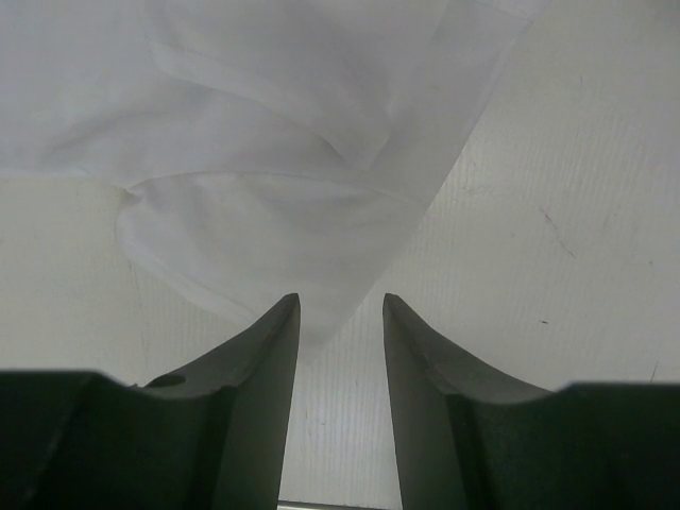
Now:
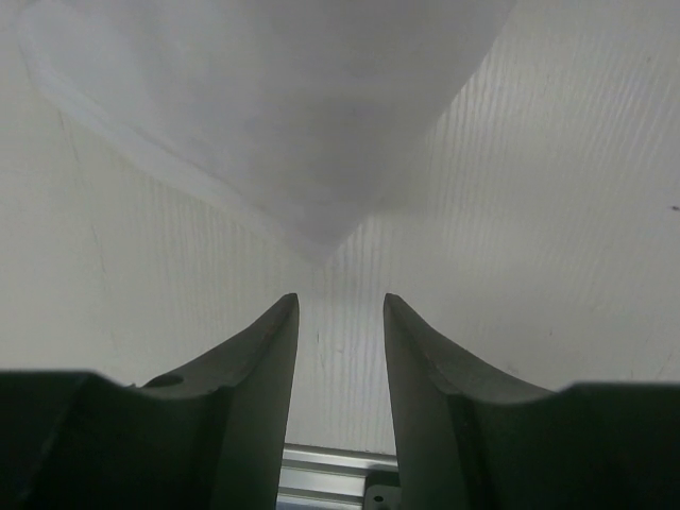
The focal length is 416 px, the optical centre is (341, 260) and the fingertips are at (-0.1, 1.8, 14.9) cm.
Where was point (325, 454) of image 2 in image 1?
[310, 508]
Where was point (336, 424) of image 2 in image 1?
[319, 483]
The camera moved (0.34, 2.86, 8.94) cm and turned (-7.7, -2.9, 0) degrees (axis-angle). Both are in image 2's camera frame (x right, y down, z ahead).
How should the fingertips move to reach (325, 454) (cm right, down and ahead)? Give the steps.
Same point in image 1: (310, 508)
Lens distortion: small, but the shift is too small to rely on once the turn is undone
Estimated depth ≈ 27.7 cm
Right of the camera = (x - centre x) * depth / focal length = (325 - 341) * 27.7 / 416 = -1.1 cm
Down from the camera = (y - centre y) * depth / focal length = (454 - 260) * 27.7 / 416 = 12.9 cm
Offset = (right, down, depth) - fingertips = (-1.1, 12.9, 27.7) - (-0.1, 1.8, 14.9) = (-1.0, 11.1, 12.8) cm
Between the fingers? no
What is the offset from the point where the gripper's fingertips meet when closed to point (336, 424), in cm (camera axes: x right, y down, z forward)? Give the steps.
Same point in image 1: (319, 483)
Lens distortion: small, but the shift is too small to rely on once the turn is undone
Estimated depth ≈ 26.4 cm
Right of the camera = (x - centre x) * depth / focal length = (336 - 341) * 26.4 / 416 = -0.3 cm
Down from the camera = (y - centre y) * depth / focal length = (424 - 260) * 26.4 / 416 = 10.4 cm
Offset = (right, down, depth) - fingertips = (-0.3, 10.4, 26.4) - (-0.1, 1.8, 14.9) = (-0.2, 8.6, 11.5) cm
Between the fingers? no
